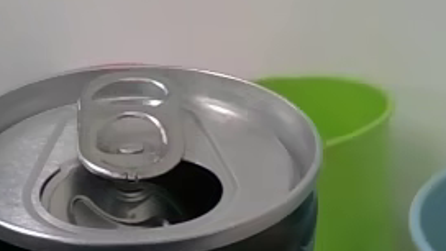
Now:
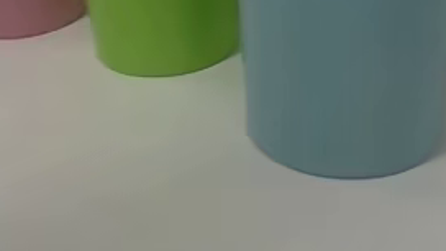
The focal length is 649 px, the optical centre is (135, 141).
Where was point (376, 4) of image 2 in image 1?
out of view
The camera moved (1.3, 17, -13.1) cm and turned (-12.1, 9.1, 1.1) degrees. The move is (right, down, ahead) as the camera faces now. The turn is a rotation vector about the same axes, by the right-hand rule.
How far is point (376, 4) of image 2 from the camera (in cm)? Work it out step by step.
Match in image 1: out of view, so can't triangulate
Depth ≈ 38.0 cm
